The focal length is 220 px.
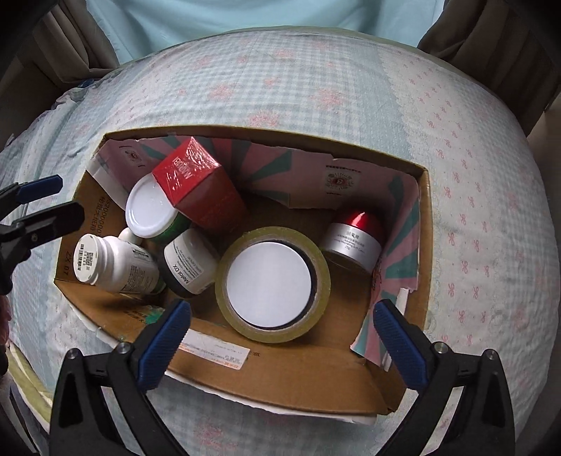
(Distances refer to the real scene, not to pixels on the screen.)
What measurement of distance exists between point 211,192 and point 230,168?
5.0 cm

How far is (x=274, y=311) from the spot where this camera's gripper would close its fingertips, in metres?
0.036

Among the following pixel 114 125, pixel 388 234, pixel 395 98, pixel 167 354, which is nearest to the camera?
pixel 167 354

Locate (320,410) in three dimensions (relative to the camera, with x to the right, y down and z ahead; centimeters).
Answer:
(2.2, 9.5, 9.1)

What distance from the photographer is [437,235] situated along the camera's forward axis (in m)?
0.201

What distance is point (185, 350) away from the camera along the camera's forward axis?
126 mm

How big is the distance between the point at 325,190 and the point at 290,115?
5.72 inches

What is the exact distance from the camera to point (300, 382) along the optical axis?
11.7 cm

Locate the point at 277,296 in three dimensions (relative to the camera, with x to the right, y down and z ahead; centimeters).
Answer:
(-0.3, 4.3, 16.2)

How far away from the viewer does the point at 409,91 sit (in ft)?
0.833

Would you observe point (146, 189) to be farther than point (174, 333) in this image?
Yes

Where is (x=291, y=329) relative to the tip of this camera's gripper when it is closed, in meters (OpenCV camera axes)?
(0.007, 0.033, 0.027)

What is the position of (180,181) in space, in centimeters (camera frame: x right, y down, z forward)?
(-6.5, -3.8, 12.6)

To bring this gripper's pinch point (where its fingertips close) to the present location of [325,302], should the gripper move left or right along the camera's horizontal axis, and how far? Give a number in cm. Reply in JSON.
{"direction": "right", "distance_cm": 3.3}

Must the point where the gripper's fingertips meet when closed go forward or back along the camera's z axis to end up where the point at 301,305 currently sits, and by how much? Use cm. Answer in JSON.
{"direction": "forward", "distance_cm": 2.9}

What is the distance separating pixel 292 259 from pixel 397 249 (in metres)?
0.083

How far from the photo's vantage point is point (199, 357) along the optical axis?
0.401ft

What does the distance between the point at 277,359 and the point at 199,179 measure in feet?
0.451

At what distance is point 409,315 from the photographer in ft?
0.353

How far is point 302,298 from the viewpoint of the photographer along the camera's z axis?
0.159 m

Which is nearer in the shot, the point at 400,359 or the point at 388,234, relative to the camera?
the point at 400,359

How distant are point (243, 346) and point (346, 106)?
313mm

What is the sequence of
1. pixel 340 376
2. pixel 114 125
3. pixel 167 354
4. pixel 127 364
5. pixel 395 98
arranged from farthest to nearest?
pixel 114 125, pixel 395 98, pixel 340 376, pixel 167 354, pixel 127 364

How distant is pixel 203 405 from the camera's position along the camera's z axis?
0.574 ft

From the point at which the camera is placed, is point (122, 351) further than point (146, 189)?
No

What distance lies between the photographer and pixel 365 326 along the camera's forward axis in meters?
0.171

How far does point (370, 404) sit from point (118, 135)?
313mm
